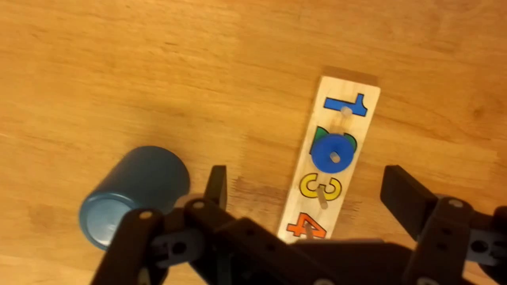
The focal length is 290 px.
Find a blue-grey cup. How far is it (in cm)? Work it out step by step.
Position in the image: (146, 178)
Edge pixels: (89, 240), (175, 155)
Size in pixels = sqrt((175 - 89)^2 + (240 - 155)^2) = 121 px
True size ≈ 10.8 cm
Depth = focal length * true size / size in pixels = 290 * 10.8 / 121 = 25.9 cm
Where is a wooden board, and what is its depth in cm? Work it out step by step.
Position in the image: (342, 84)
Edge pixels: (298, 154), (353, 171)
Size in pixels = sqrt((353 - 298)^2 + (171 - 154)^2) = 58 px
True size ≈ 5.7 cm
Depth = focal length * true size / size in pixels = 290 * 5.7 / 58 = 28.5 cm
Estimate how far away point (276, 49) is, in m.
0.27
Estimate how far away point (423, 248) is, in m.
0.08
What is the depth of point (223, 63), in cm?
27.3
